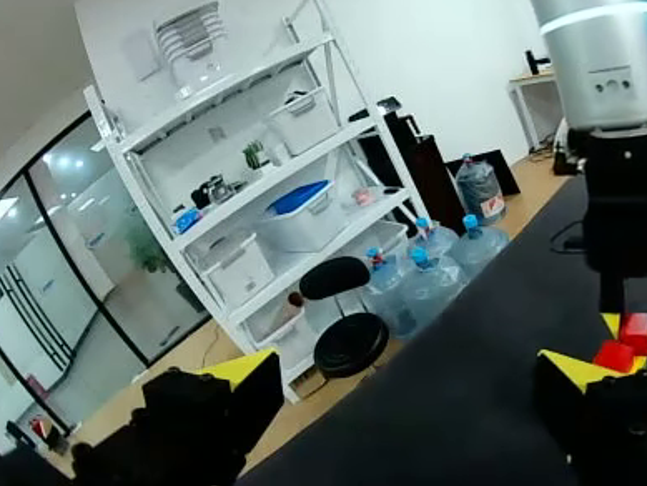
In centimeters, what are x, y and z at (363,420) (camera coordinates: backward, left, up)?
(-46.6, -4.6, -26.0)

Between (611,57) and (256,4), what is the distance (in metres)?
2.080

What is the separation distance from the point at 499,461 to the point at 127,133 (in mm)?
1990

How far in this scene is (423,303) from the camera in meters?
1.333

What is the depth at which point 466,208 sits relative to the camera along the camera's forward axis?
85.12 inches

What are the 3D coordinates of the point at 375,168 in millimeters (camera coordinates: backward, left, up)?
(-2086, -307, 451)

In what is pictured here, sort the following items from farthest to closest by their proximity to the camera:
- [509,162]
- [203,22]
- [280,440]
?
[509,162], [280,440], [203,22]

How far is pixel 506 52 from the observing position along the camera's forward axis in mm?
2258

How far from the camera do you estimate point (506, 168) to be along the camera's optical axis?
6.769ft

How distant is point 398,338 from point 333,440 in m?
1.282

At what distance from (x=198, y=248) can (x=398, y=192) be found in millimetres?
1113

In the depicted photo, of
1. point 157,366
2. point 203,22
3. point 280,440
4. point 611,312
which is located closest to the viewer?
point 611,312

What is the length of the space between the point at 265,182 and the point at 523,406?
134.7 cm

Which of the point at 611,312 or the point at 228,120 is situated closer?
the point at 611,312

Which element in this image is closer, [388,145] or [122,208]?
[388,145]

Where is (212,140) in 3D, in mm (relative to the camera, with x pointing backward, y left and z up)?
(-1808, 632, 541)

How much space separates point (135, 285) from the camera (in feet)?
9.760

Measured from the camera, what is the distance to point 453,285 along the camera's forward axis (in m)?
1.283

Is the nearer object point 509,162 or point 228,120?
point 228,120

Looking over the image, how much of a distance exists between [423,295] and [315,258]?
1.723 feet

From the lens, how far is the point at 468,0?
80.46 inches

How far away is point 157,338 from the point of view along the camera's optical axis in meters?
3.128

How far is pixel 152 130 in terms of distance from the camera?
4.223 ft
